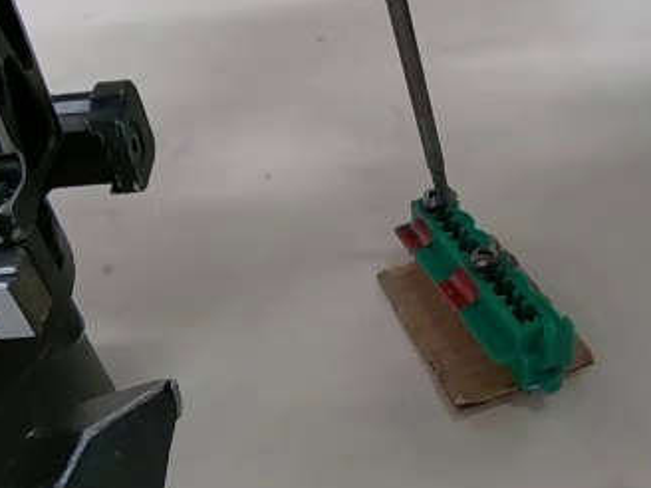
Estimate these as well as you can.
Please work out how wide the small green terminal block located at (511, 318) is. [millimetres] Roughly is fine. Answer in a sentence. To grasp the small green terminal block located at (511, 318), the gripper must open about 14 mm.
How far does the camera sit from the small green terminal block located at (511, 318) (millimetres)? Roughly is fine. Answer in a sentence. Measured from the camera, the small green terminal block located at (511, 318) is 133 mm away.
